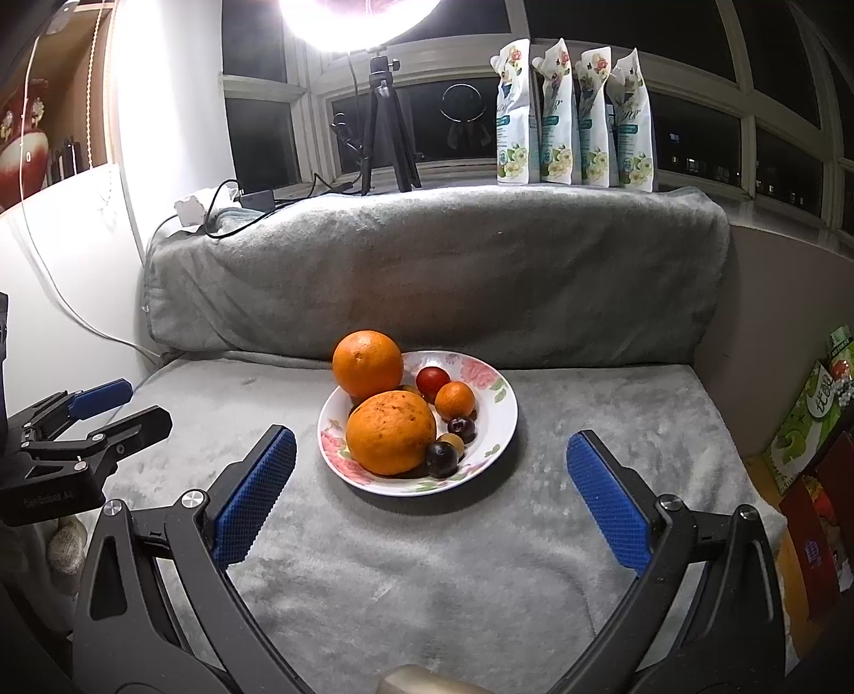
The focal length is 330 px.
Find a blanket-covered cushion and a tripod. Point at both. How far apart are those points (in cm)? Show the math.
Blanket-covered cushion: pixel (427, 267), depth ≈ 31.6 cm
Tripod: pixel (387, 128), depth ≈ 36.0 cm
Offset in the image plane ≈ 20.7 cm
Depth offset = 36.0 - 31.6 = 4.4 cm
Distance = sqrt(offset in the image plane^2 + depth offset^2) = sqrt(20.7^2 + 4.4^2) = 21.2 cm
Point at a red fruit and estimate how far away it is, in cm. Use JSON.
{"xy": [433, 380], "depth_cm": 31.6}
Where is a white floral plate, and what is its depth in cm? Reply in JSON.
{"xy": [499, 398], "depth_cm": 29.1}
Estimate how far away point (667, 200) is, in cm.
24.8
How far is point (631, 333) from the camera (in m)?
0.311
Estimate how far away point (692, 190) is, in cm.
26.0
